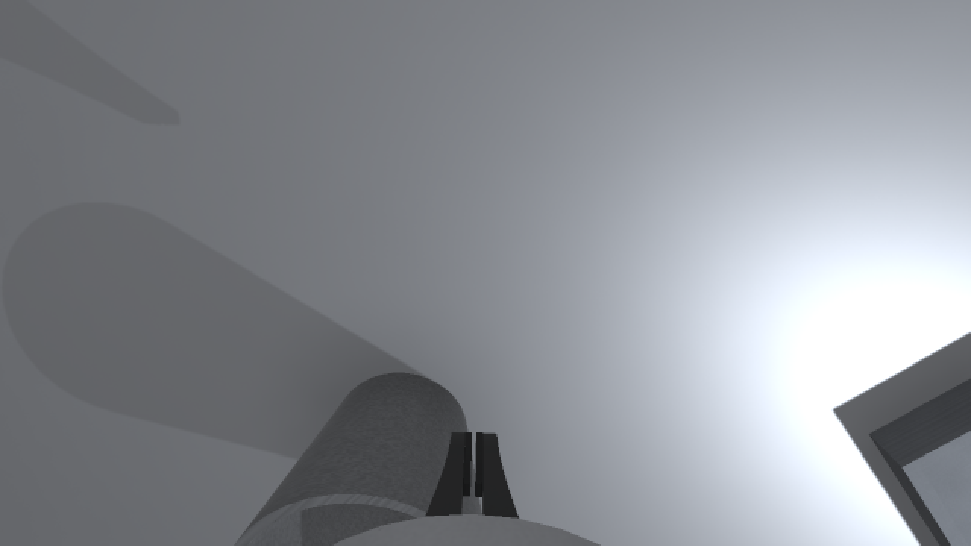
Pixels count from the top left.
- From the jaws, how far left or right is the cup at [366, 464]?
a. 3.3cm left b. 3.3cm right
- a
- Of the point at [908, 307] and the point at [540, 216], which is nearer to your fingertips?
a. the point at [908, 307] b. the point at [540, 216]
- b
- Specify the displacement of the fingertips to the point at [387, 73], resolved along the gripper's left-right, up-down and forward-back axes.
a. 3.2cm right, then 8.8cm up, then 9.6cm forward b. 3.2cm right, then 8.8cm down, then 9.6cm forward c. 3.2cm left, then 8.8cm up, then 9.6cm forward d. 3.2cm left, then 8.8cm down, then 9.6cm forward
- c
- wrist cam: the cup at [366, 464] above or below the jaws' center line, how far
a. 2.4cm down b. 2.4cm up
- a
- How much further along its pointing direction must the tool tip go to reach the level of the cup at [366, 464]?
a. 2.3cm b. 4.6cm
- a
